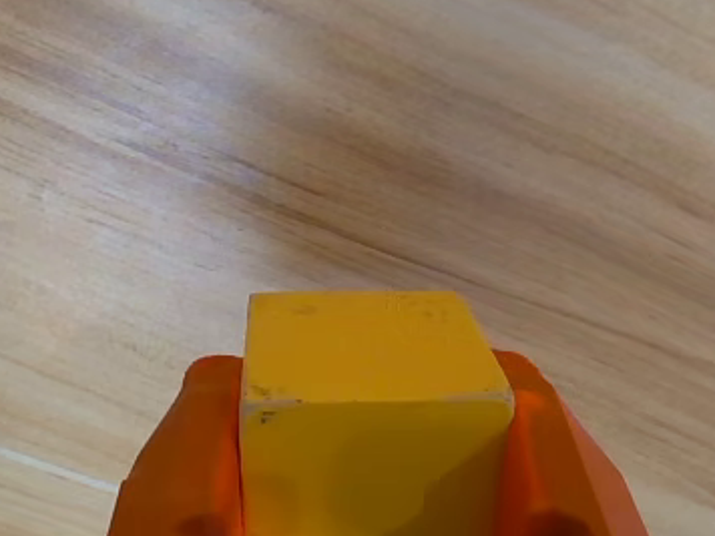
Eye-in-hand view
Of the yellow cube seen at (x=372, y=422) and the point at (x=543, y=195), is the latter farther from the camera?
Yes.
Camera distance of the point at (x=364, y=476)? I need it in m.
0.118 m.
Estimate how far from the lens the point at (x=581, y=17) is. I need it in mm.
187 mm.
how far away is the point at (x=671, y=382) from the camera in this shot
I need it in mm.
224 mm.
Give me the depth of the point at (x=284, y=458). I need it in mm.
116 mm.
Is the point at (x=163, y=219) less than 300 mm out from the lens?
Yes.
